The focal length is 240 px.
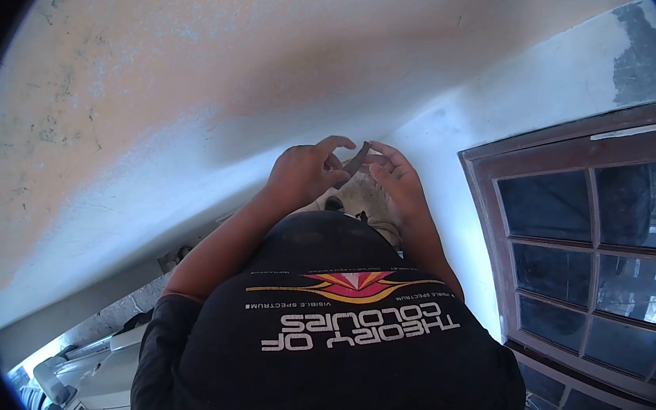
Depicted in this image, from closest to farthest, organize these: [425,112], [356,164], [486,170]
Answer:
1. [356,164]
2. [486,170]
3. [425,112]

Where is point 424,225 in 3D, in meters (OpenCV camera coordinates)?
(0.143, 0.029, 0.339)

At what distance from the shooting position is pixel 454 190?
81.9cm

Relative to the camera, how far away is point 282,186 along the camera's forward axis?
31.0cm

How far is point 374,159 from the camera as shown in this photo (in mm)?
385

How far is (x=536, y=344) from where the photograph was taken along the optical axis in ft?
1.87

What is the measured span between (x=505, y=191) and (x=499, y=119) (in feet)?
0.80

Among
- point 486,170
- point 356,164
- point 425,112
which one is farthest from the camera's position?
point 425,112

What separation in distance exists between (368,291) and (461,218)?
768 mm

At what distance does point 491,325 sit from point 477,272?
0.33 meters

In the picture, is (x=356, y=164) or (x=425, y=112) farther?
(x=425, y=112)

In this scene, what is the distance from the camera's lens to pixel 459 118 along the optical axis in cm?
63.8

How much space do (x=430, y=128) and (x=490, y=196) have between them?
32.6 cm

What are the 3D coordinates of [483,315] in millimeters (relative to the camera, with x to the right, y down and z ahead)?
(712, 509, 866)

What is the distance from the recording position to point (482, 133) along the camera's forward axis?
0.59m

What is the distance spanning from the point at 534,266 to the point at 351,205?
100.4 cm

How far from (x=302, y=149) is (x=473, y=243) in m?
0.79

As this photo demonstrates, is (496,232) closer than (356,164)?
No

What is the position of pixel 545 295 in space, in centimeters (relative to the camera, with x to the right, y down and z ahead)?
(72.7, 30.3, 52.6)

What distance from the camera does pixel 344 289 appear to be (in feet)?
0.73

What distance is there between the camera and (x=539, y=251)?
1.769 ft

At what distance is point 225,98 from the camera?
195 millimetres
